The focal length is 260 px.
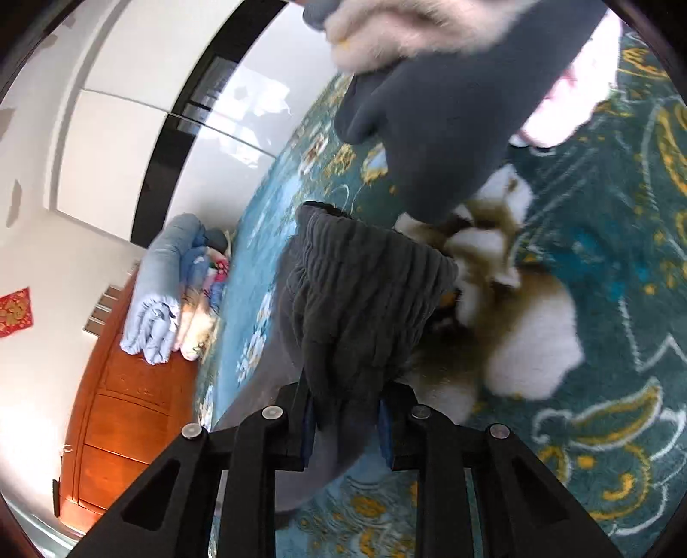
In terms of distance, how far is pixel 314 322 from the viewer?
9.4 cm

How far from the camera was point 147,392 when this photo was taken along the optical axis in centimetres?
87.1

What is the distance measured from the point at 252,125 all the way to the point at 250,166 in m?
0.279

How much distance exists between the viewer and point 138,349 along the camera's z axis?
3.011 feet

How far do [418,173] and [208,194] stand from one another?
1.780 m

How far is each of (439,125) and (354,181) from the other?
224mm

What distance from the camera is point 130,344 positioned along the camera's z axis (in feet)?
2.909

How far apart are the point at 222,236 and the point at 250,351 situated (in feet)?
3.543

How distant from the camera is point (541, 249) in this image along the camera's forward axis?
0.087 m

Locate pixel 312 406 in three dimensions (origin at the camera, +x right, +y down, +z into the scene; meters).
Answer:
(-0.011, 0.041, 0.090)

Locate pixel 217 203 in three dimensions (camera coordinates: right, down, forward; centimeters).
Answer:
(-84.1, -61.4, 155.3)

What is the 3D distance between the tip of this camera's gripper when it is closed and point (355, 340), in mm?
41

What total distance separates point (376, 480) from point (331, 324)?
98 mm

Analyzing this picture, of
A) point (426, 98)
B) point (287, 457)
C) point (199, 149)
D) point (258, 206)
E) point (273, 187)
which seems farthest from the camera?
point (199, 149)

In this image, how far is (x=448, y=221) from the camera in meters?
0.142

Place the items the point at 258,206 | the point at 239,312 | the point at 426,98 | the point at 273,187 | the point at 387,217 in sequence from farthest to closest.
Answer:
1. the point at 258,206
2. the point at 273,187
3. the point at 239,312
4. the point at 387,217
5. the point at 426,98

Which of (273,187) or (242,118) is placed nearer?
(273,187)

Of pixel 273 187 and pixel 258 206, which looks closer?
pixel 273 187

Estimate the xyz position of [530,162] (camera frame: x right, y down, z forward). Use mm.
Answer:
(97, -69, 98)

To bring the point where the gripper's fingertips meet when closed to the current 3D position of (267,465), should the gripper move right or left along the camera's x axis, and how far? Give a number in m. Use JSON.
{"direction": "left", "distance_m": 0.020}

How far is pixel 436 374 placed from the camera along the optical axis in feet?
0.379

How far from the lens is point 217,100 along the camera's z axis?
1144 mm

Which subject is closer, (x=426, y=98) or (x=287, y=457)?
(x=287, y=457)

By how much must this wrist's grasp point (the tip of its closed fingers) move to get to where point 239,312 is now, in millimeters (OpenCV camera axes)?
(-268, 8, 520)

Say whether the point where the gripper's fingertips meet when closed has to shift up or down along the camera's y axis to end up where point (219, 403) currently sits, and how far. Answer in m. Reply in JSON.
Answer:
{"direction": "down", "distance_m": 0.231}

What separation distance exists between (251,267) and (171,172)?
1.304 metres

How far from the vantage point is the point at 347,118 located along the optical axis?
202 mm
